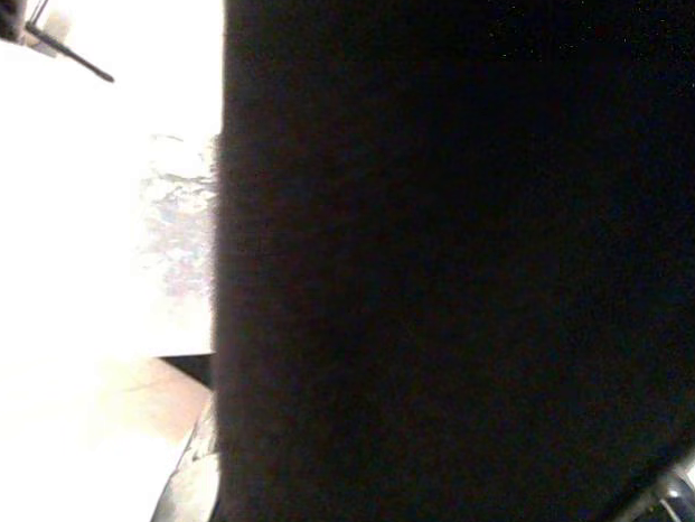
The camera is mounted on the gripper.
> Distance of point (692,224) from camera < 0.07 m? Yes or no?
Yes.
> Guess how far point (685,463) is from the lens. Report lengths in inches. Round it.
2 in.
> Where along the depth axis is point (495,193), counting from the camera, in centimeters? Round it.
6 cm.
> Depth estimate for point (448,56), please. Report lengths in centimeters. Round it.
6 cm.
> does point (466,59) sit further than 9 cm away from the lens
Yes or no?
No.
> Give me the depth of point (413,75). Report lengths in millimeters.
58 mm.
